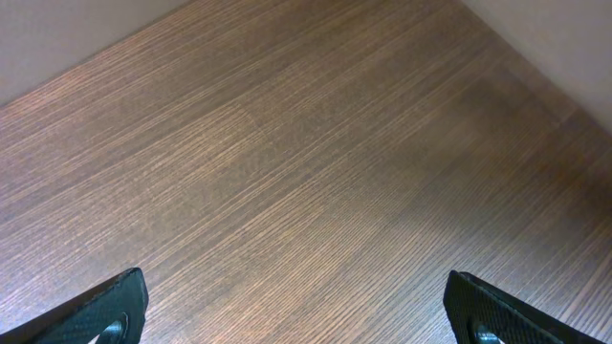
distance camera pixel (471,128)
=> It's about 35.0cm away.
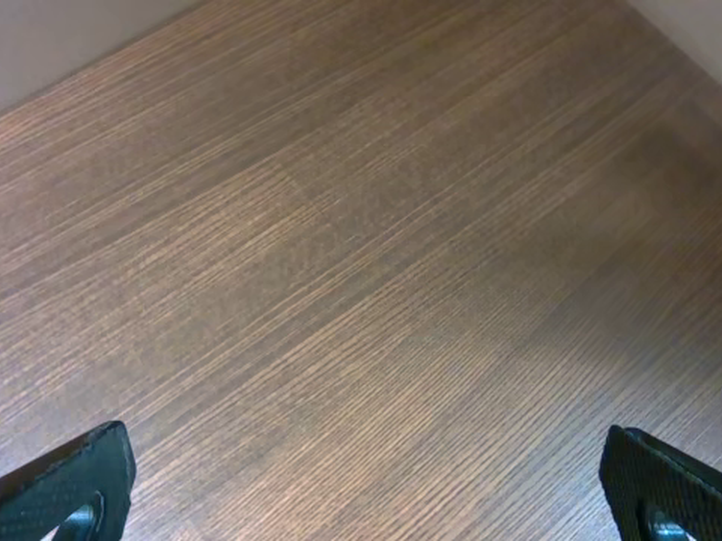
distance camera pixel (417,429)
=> It's about 29.0cm away.
